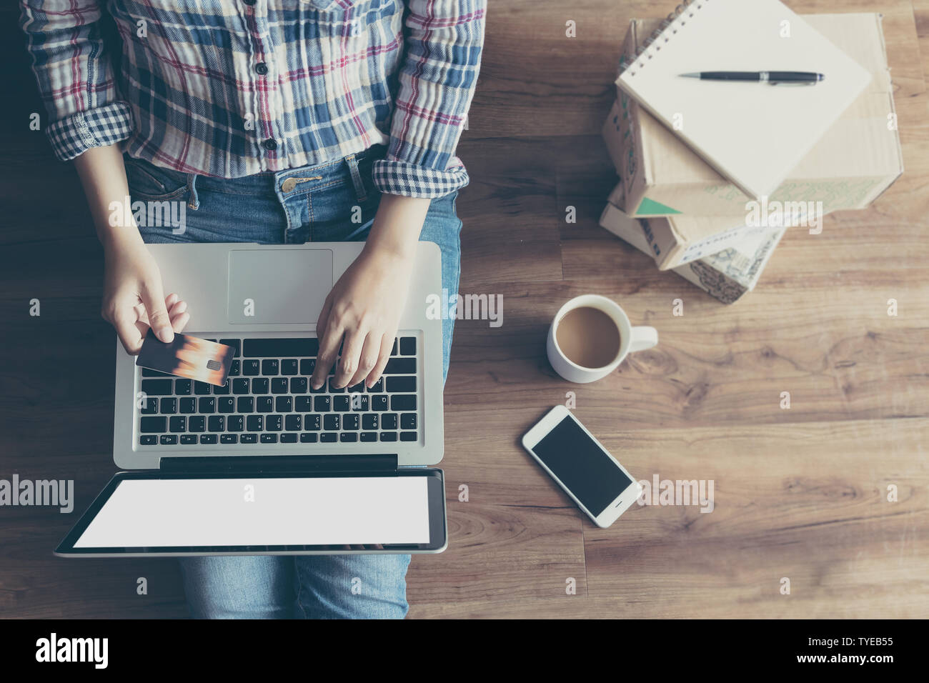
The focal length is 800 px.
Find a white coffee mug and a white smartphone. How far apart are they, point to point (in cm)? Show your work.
White coffee mug: at (625, 339), depth ≈ 85.9 cm
White smartphone: at (582, 466), depth ≈ 90.4 cm
Gap across the image ≈ 14.9 cm
Depth gap = 90.4 - 85.9 = 4.5 cm
Total distance = √(gap across the image² + depth gap²) = √(14.9² + 4.5²) = 15.6 cm
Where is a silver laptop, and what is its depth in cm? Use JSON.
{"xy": [275, 423], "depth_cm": 72.8}
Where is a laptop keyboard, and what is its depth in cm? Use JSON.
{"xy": [281, 401], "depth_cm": 73.0}
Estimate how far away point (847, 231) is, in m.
0.96
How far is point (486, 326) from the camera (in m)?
0.94
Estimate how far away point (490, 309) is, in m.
0.94
